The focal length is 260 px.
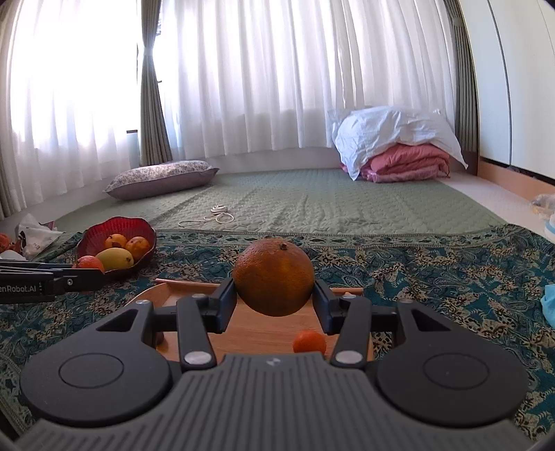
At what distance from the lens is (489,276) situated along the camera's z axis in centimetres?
38.1

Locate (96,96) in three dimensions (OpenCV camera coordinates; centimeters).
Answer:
(-111.1, -77.5, 119.3)

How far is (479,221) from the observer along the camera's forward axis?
63.7 centimetres

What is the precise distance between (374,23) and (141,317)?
1910 millimetres

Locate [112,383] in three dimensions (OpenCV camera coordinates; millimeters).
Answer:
(-36, 36, 41)

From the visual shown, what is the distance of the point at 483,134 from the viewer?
1134 mm

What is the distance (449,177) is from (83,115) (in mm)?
2162

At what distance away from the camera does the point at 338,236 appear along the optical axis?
645 millimetres

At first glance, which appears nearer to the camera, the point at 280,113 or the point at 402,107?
the point at 402,107

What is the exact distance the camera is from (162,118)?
1611 millimetres

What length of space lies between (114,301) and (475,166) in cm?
190.2

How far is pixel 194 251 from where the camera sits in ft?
1.981

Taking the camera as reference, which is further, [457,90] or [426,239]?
[457,90]

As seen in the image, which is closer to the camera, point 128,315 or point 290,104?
point 128,315

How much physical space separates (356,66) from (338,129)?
457 mm

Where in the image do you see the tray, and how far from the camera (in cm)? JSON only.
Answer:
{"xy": [250, 329], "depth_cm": 34.9}

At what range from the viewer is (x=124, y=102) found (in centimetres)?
147.1

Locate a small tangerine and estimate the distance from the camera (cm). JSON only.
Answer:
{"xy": [309, 341], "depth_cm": 27.6}

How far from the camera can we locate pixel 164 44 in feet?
4.741
